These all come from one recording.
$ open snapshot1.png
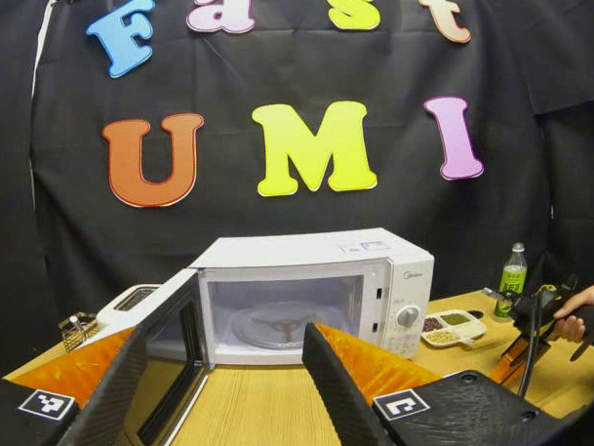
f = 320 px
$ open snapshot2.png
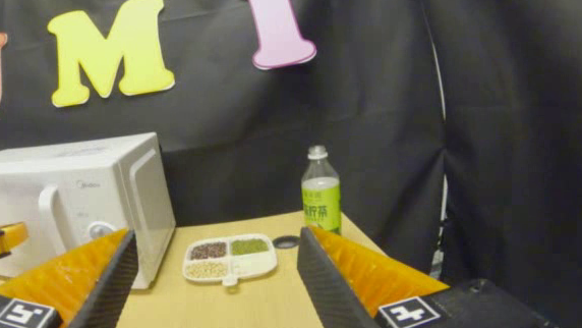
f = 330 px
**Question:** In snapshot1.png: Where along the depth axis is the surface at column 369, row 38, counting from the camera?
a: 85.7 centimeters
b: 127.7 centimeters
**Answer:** a

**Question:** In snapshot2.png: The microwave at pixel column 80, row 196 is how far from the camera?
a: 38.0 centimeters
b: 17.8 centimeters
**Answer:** a

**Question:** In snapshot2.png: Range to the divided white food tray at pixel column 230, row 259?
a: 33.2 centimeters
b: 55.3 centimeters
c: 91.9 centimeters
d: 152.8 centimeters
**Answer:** b

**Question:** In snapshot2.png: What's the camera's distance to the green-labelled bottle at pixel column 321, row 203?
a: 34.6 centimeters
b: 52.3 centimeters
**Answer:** b

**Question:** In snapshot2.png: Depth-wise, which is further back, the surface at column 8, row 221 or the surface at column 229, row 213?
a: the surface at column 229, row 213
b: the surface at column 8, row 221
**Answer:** a

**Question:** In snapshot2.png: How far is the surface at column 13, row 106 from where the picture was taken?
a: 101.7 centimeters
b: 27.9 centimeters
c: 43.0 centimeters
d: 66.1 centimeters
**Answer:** d

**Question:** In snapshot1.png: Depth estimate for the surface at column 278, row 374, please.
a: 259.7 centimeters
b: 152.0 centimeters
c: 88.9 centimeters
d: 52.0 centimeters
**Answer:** d

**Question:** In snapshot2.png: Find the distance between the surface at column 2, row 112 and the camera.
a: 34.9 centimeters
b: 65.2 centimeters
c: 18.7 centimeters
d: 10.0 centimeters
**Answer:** b

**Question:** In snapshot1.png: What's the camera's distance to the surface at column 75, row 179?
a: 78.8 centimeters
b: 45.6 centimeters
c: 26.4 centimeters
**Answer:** a

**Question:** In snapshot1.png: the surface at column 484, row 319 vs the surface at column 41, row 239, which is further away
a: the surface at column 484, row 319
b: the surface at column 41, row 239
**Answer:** b

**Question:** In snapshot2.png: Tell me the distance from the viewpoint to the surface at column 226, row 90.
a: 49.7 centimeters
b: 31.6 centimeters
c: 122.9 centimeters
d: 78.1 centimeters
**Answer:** d

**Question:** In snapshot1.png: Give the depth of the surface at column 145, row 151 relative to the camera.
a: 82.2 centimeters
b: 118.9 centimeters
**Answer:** a

